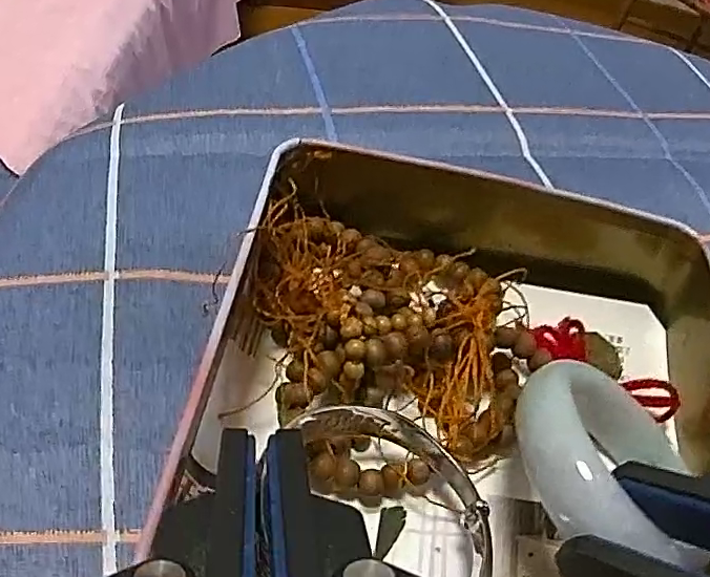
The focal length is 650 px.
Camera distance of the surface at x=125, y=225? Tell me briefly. 21.4 centimetres or so.
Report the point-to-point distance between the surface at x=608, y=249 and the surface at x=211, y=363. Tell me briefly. About 14.3 centimetres apart.
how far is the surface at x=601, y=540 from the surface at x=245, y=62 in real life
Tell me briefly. Approximately 26.3 centimetres.
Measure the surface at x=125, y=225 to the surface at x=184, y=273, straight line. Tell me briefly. About 3.2 centimetres, straight-line.
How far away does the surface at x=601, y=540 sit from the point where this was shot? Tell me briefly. Approximately 11.9 centimetres.
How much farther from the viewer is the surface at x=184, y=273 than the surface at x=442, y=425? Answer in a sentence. That's about 3.2 centimetres.
